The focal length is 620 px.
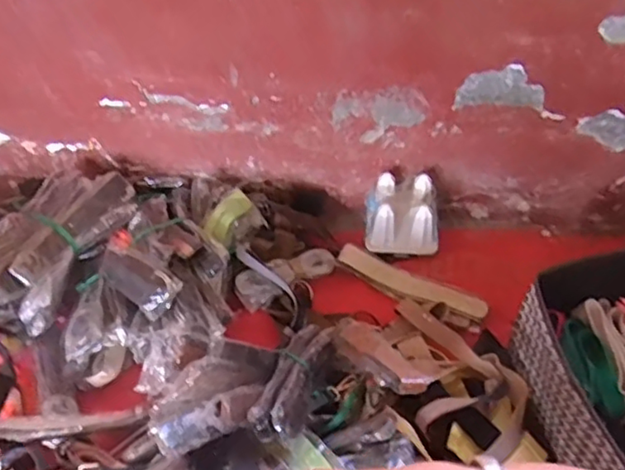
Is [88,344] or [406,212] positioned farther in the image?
[406,212]

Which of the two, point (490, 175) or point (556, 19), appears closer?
point (556, 19)

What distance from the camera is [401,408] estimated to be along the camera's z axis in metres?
0.803

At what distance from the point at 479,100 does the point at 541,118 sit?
10.4cm

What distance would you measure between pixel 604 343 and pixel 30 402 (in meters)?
0.814

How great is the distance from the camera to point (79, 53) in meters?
0.989

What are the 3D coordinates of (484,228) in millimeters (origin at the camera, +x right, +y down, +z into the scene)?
(324, -12, 1173)

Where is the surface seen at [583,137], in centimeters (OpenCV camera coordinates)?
(44.3, -15.9, 101.7)

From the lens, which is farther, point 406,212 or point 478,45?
point 406,212

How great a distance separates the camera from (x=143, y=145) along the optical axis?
1.112 meters

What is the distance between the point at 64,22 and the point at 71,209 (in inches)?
11.40

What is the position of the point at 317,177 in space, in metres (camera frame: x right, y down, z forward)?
(0.010, -0.105, 1.133)

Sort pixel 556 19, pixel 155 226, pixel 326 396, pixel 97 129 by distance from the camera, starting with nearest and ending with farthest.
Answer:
pixel 326 396 → pixel 556 19 → pixel 155 226 → pixel 97 129

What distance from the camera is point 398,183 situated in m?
1.091

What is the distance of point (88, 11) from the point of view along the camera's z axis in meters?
0.942

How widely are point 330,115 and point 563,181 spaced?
0.429m

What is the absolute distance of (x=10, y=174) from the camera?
1194 mm

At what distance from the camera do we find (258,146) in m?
1.094

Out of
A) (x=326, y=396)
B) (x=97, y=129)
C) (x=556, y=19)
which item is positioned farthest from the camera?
(x=97, y=129)

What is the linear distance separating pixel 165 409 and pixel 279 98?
545 millimetres

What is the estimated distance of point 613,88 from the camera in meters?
0.959

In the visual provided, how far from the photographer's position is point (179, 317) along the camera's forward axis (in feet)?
2.915

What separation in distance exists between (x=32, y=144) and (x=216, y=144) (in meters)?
0.344
